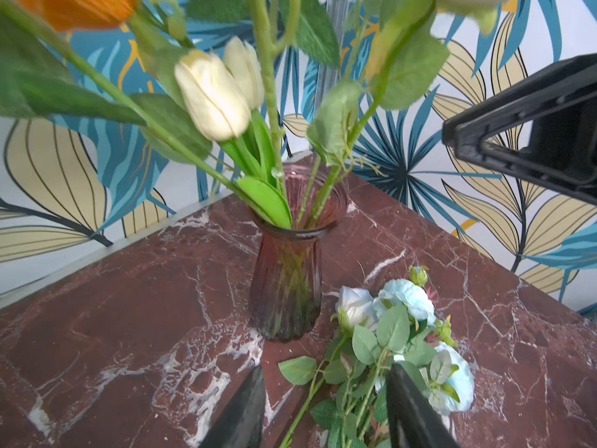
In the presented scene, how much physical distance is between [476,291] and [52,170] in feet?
2.25

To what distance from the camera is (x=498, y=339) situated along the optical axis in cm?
39.7

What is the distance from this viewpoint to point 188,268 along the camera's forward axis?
443 mm

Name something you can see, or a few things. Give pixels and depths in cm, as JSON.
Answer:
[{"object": "vase", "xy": [288, 284], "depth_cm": 29.0}]

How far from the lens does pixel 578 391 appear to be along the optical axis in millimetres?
350

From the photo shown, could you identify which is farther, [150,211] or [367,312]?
[150,211]

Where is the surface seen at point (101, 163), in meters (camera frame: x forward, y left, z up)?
(0.415, 0.284, 0.082)

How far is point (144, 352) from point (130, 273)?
0.417 feet

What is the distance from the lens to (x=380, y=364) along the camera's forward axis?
28.0cm

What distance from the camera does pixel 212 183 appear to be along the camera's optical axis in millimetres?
579

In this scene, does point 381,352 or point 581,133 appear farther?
point 381,352

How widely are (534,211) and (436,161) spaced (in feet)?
0.69

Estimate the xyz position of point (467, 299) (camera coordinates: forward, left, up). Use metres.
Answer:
(0.445, -0.310, -0.129)

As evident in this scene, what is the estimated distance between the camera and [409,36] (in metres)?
0.13

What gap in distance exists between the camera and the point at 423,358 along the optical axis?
0.31 metres

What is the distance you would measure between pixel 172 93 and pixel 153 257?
0.35 meters

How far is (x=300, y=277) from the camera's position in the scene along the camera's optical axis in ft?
0.95

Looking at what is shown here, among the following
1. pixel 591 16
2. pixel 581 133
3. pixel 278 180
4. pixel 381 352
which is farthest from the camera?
pixel 591 16
